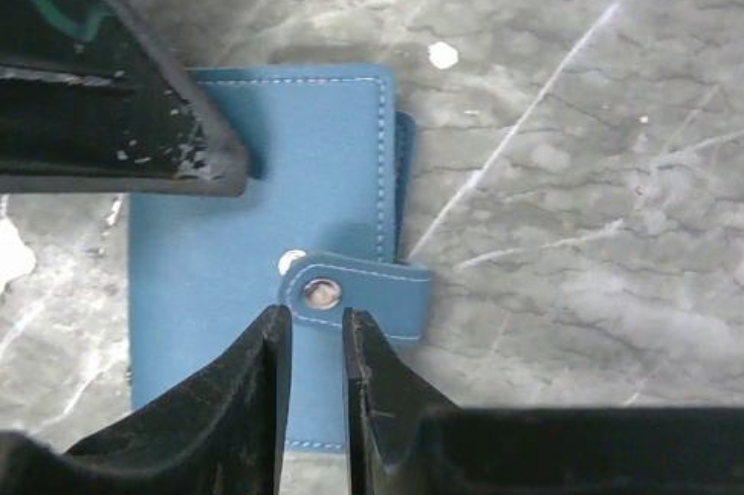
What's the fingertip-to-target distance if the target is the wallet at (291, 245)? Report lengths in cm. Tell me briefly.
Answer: Around 3.8 centimeters to the wallet at (291, 245).
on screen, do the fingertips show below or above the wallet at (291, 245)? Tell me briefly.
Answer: The fingertips appear below the wallet at (291, 245) in the picture.
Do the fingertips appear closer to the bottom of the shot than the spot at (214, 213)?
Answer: Yes.
